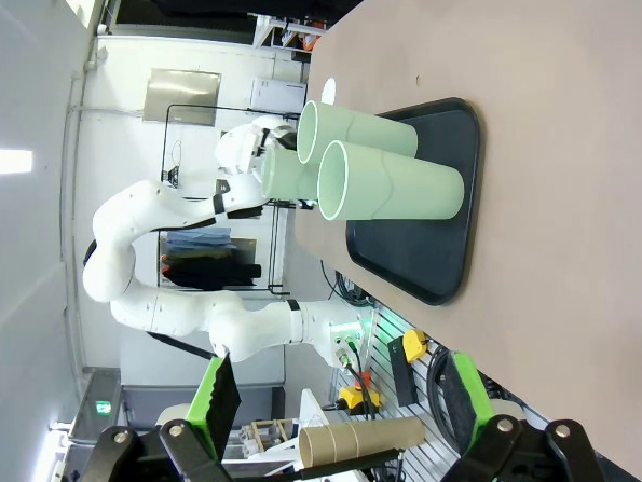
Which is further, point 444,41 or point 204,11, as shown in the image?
point 204,11

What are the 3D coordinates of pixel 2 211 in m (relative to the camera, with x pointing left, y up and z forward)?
(2.347, 0.243, 2.201)

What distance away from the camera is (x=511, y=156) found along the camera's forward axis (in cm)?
37.0

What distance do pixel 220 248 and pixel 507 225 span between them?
13.351 feet

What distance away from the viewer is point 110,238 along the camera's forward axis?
0.781m

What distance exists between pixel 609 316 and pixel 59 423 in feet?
14.835

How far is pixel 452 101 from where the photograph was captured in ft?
1.452

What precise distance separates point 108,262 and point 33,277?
2969 millimetres

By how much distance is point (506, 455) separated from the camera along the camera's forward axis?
83 millimetres

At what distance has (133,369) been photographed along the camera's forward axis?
4.128 metres

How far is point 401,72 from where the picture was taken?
0.585 m

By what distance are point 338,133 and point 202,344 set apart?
13.845 ft

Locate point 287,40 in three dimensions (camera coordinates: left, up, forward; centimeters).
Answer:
(30.6, 178.8, 317.6)

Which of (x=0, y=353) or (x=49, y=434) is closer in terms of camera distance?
(x=0, y=353)

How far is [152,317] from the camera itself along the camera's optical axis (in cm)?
83.8

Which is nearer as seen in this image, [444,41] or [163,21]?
[444,41]

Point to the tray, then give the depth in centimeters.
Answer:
[438,256], 48.7 centimeters

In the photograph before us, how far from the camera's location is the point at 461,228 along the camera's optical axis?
0.446 metres
